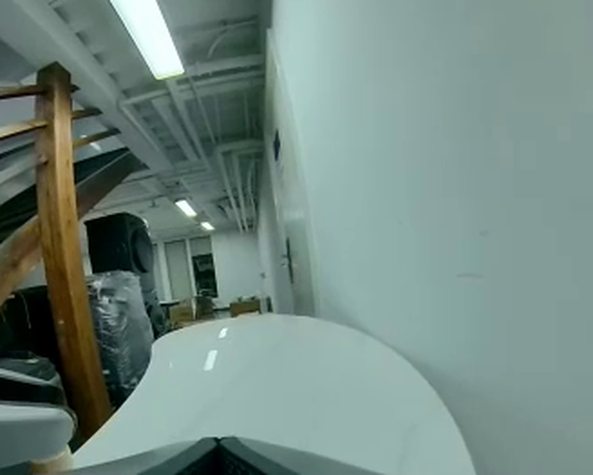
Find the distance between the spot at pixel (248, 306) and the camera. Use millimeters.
About 4023mm.
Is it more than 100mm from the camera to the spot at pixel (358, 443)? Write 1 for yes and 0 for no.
1
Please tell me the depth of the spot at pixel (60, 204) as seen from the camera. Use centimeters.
About 100.9cm.
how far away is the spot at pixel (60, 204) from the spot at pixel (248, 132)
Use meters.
About 1.866m.
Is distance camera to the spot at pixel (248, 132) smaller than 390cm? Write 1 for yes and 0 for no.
1
